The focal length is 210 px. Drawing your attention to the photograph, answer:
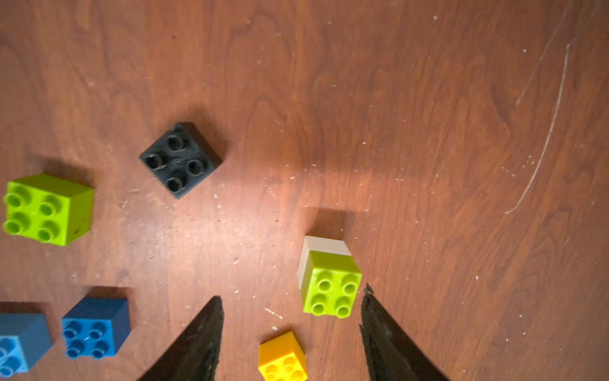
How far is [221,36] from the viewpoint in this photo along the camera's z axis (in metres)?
0.125

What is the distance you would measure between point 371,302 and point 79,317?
0.196 meters

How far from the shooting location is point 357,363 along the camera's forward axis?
0.666ft

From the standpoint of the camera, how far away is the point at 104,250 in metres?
0.153

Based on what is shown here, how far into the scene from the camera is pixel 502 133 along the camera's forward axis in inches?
6.14

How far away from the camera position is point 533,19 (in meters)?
0.137

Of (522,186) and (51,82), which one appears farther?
(522,186)

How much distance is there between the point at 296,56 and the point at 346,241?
12.6 cm

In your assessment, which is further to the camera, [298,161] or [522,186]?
[522,186]

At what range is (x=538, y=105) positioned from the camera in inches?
6.02

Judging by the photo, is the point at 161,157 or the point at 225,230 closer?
the point at 161,157

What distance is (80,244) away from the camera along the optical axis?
0.151 m

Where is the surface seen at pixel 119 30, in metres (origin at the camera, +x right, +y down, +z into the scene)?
(-0.101, -0.083, 0.120)

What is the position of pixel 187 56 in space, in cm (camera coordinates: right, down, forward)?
(-6.6, -7.3, 12.6)

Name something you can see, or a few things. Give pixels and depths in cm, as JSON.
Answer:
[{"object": "black brick", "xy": [180, 159], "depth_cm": 12.4}]

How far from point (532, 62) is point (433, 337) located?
0.221 metres

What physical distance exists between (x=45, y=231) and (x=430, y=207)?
257mm

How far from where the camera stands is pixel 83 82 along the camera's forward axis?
0.411ft
